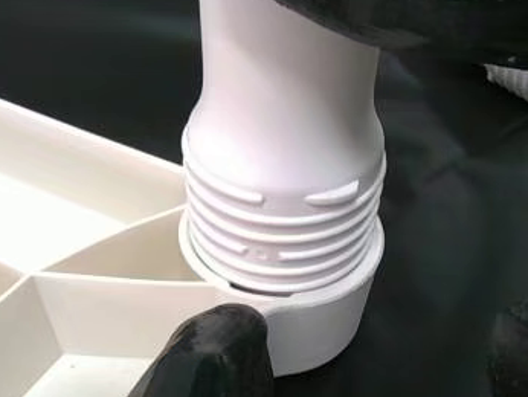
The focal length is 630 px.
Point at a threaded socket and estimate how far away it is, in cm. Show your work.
Pixel: (286, 249)
Endpoints: (182, 138), (383, 145)
Apparent size = sqrt((383 - 182)**2 + (145 - 138)**2) = 201 px
Real size ~ 4.3 cm
Depth = focal length * real size / apparent size = 630 * 4.3 / 201 = 13.5 cm
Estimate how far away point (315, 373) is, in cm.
18.8
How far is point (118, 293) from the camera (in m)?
0.147
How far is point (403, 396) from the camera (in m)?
0.185
